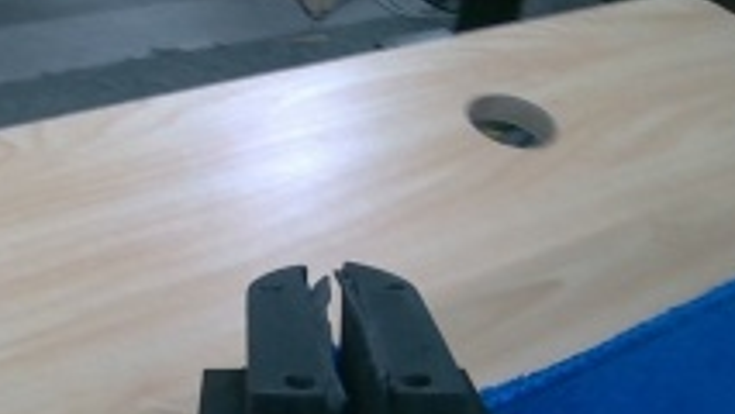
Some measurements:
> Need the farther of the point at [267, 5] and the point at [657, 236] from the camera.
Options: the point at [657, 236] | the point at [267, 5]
the point at [267, 5]
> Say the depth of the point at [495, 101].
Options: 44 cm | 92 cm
44 cm
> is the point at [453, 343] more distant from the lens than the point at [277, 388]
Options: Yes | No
Yes
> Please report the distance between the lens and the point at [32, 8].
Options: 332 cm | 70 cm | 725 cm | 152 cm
152 cm
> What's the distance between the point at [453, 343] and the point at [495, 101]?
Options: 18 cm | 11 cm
18 cm
